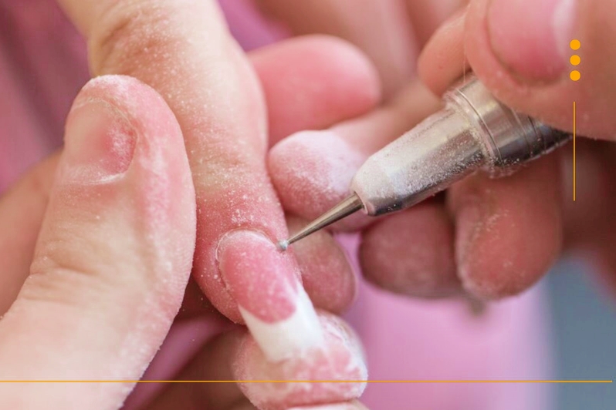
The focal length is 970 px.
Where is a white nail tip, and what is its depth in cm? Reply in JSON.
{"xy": [287, 331], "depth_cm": 15.5}
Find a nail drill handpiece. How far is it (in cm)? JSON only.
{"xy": [443, 153], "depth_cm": 16.6}
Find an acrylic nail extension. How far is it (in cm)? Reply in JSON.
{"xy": [268, 294], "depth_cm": 15.6}
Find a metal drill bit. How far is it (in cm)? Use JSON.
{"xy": [326, 220], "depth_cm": 17.1}
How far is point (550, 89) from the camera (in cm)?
15.2
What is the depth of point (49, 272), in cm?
16.0
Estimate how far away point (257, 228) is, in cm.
16.9
